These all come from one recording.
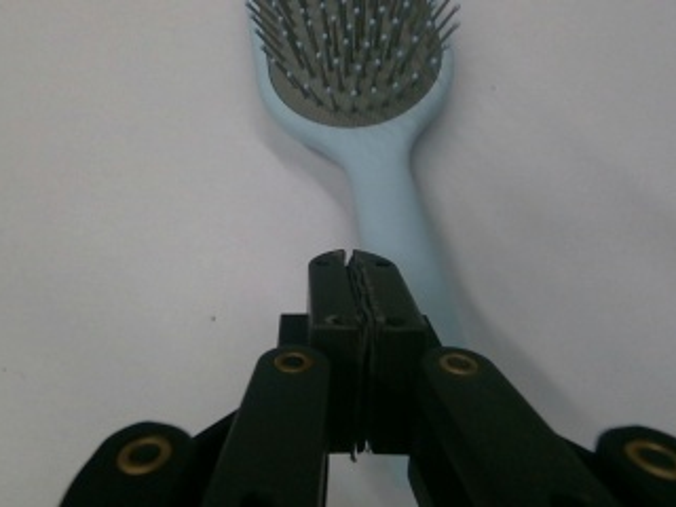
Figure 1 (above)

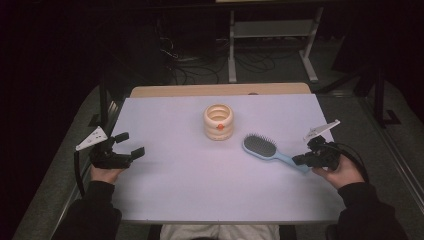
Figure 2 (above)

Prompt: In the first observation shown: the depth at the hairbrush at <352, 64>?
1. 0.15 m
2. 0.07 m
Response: 1. 0.15 m

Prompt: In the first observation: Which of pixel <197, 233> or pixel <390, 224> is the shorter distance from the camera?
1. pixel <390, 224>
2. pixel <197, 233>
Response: 1. pixel <390, 224>

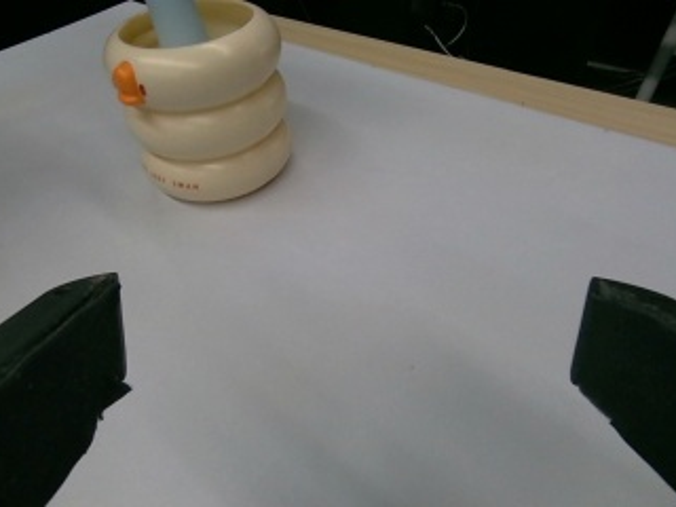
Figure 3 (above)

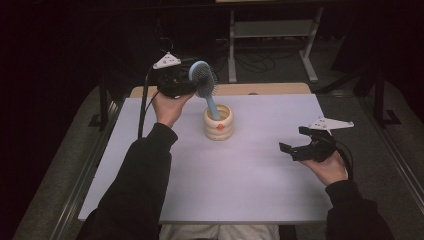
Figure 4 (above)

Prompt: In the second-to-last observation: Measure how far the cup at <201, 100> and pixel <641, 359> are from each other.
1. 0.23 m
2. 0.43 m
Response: 1. 0.23 m

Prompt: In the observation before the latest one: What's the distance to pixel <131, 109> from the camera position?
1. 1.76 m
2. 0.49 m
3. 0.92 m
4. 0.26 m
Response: 4. 0.26 m

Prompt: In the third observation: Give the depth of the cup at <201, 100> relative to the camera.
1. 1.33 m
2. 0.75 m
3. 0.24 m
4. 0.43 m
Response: 3. 0.24 m

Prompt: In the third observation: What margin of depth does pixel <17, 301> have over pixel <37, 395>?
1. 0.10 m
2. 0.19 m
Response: 2. 0.19 m

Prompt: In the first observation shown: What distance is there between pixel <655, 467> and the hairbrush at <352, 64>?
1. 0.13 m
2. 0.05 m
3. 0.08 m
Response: 1. 0.13 m

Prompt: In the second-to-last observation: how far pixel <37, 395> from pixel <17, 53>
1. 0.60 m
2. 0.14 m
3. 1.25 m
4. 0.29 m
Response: 1. 0.60 m

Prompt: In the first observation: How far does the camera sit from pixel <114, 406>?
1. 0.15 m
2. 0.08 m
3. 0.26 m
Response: 1. 0.15 m

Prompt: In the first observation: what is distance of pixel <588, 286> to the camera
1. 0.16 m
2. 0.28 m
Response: 1. 0.16 m

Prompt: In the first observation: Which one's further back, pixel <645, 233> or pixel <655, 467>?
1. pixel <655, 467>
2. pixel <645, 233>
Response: 2. pixel <645, 233>

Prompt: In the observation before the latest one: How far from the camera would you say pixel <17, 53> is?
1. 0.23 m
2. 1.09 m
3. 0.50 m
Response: 3. 0.50 m

